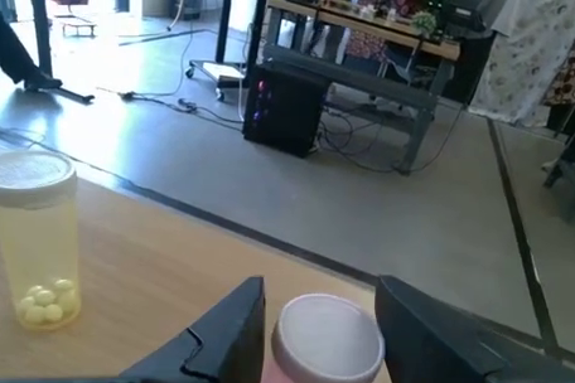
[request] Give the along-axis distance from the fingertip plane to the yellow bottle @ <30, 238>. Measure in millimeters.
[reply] 23 mm ahead.
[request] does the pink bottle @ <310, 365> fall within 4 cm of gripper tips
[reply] Yes.
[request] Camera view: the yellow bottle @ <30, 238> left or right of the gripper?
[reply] Pretty sure it's left.
